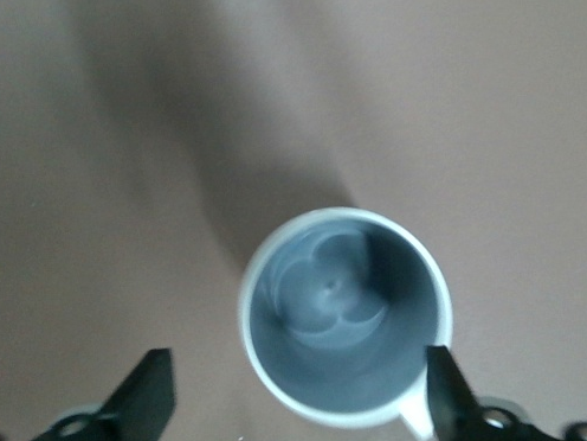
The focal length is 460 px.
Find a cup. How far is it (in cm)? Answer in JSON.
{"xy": [344, 302], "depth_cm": 25.9}
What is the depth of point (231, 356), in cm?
25.8
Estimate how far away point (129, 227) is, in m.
0.26
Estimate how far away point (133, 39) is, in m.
0.27
